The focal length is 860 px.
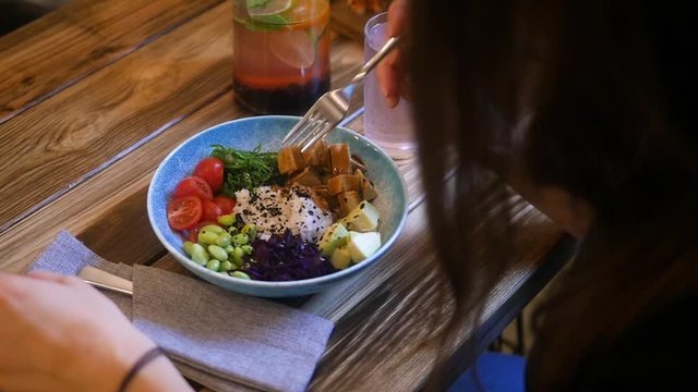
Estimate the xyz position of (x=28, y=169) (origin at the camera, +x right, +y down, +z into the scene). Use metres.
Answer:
(-0.37, -0.03, 1.00)

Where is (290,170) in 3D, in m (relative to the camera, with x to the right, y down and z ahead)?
(-0.06, -0.03, 0.95)

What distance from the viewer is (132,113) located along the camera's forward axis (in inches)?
42.5

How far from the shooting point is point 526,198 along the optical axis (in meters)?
0.92

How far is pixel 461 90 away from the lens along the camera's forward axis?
69 cm

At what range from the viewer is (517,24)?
639 millimetres

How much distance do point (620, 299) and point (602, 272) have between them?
26 mm

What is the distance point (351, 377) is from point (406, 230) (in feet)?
0.68

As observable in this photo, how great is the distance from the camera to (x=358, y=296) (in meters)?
0.86

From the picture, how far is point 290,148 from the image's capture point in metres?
0.95

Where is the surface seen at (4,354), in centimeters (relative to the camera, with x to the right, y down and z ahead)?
(-30, 14, 74)

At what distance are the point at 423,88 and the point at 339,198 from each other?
0.26 meters

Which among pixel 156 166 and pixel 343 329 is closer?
pixel 343 329

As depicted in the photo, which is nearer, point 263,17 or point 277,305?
point 277,305

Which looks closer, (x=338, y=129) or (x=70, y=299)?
(x=70, y=299)

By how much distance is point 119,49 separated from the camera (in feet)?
3.87

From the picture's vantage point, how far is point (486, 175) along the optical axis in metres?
0.74

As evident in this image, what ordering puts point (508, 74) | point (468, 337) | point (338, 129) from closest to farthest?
point (508, 74)
point (468, 337)
point (338, 129)

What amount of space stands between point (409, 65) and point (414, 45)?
0.9 inches

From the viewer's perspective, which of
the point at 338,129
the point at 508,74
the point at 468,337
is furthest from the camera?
the point at 338,129

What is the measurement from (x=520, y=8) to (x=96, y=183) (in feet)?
1.85

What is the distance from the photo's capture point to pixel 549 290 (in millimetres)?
853

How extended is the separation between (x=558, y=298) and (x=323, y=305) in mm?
237
